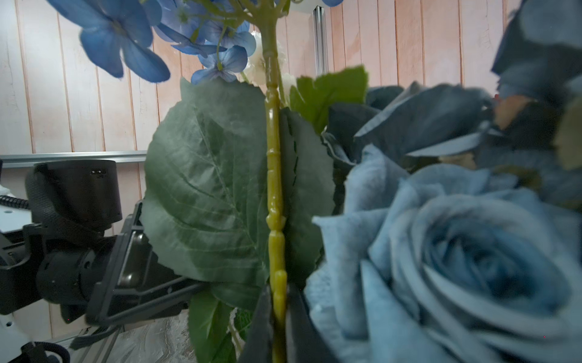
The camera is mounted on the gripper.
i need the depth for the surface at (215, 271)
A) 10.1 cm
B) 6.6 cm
A

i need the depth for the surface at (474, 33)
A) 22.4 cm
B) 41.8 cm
B

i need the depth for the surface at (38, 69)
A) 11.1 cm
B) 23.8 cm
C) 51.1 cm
C

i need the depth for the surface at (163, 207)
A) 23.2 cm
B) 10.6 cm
B

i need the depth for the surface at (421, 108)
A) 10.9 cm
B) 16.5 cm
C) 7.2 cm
C

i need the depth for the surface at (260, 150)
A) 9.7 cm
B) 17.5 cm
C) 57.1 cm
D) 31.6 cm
A

